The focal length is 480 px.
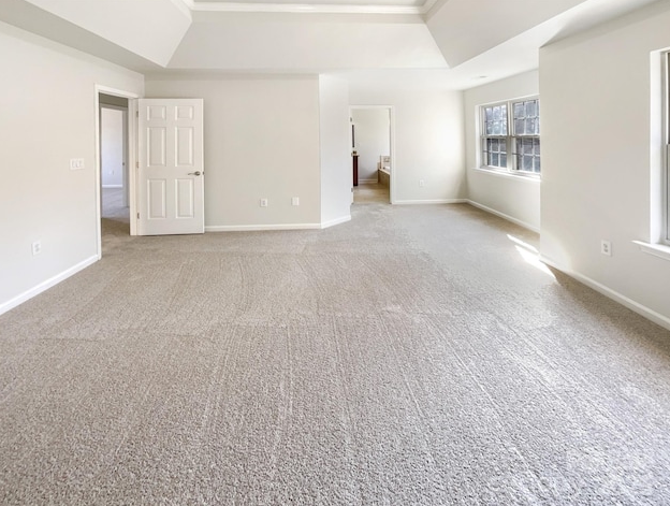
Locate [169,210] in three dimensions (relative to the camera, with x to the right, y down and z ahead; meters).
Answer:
(-2.35, -0.61, 6.77)

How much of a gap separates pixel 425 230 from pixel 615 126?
3330mm

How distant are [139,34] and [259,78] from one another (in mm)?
2155

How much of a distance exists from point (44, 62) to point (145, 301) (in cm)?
231

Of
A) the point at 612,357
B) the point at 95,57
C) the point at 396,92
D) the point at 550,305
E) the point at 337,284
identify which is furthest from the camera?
the point at 396,92

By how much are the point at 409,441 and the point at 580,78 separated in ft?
11.8

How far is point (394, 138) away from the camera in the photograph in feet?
31.0

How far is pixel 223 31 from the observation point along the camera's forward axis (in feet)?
17.9

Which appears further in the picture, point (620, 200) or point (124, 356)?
point (620, 200)

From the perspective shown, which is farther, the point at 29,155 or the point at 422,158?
the point at 422,158

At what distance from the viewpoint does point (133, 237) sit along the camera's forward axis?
21.8 feet

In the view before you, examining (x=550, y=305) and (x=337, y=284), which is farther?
(x=337, y=284)

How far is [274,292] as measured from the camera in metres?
4.10

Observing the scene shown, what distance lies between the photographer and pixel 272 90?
6808 millimetres

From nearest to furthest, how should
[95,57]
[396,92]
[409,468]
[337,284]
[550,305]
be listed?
[409,468], [550,305], [337,284], [95,57], [396,92]

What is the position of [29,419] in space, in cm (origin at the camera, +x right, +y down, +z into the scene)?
(-139, 76, 218)

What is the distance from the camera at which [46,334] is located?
3.20 meters

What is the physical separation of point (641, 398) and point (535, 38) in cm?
340

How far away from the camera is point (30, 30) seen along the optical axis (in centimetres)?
394

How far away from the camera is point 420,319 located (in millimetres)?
3432

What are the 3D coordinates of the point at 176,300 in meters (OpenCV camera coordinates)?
(-1.30, 0.39, 3.93)

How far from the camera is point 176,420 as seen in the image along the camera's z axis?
2.18m

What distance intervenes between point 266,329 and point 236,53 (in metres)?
4.01
